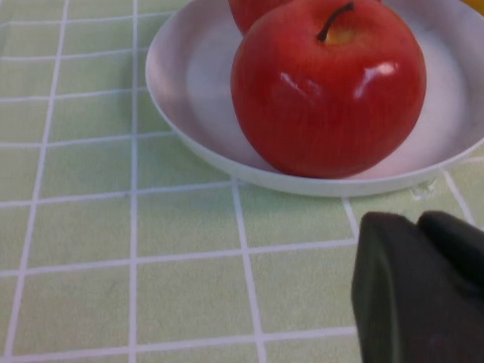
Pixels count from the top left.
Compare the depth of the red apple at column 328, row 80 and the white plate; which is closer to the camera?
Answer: red apple
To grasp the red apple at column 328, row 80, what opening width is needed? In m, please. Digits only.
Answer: 0.08
